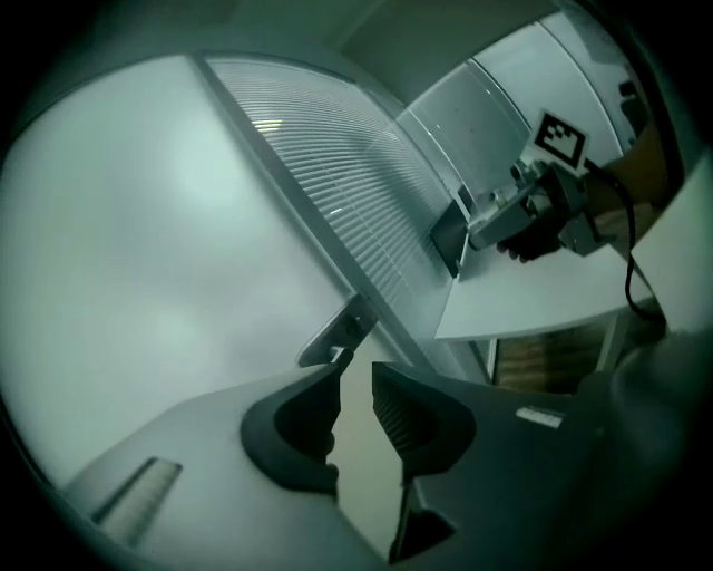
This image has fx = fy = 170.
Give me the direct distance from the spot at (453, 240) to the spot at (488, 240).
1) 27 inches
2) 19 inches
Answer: 1) 27 inches
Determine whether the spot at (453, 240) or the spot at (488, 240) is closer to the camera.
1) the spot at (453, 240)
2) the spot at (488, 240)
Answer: 2) the spot at (488, 240)
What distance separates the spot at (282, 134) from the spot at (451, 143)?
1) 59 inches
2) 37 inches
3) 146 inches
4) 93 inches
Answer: 4) 93 inches
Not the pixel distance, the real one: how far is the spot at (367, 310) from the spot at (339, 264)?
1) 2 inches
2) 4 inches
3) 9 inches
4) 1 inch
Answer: 2) 4 inches
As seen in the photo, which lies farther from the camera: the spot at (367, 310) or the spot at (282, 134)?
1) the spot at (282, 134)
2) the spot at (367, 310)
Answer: 1) the spot at (282, 134)
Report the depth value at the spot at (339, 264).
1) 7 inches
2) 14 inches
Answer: 2) 14 inches
